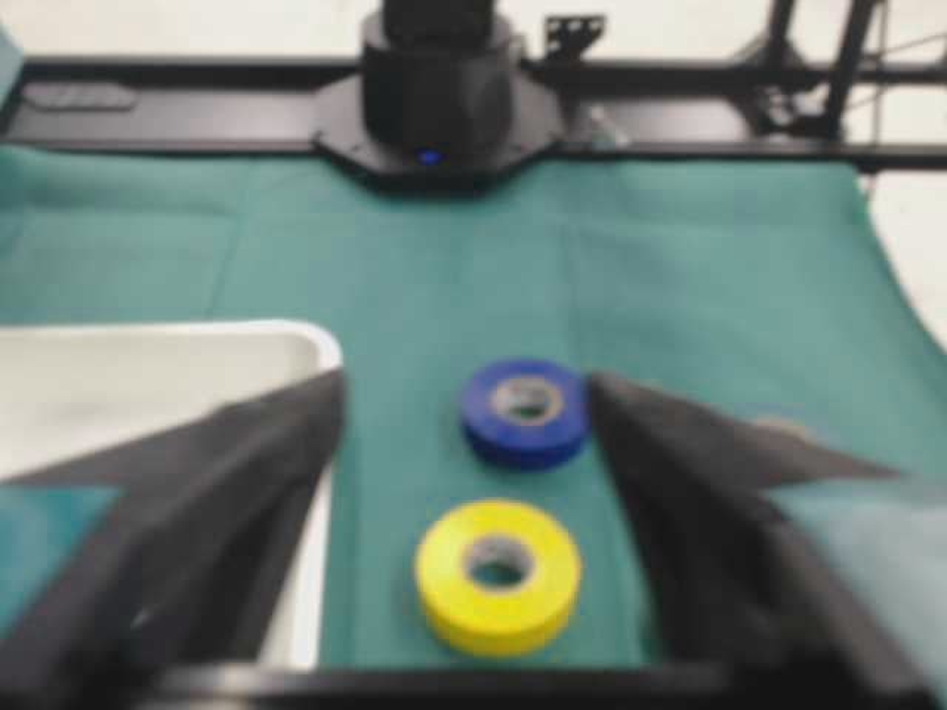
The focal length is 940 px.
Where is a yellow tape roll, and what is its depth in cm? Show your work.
Position in the image: (489, 617)
Opposite edges: (416, 578), (579, 578)
Apparent size = 579 - 416 = 163 px
Physical size: about 7.5 cm
Depth = focal length * physical size / apparent size = 940 * 7.5 / 163 = 43.3 cm
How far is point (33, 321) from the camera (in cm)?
60.2
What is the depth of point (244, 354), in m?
0.538
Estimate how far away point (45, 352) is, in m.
0.528
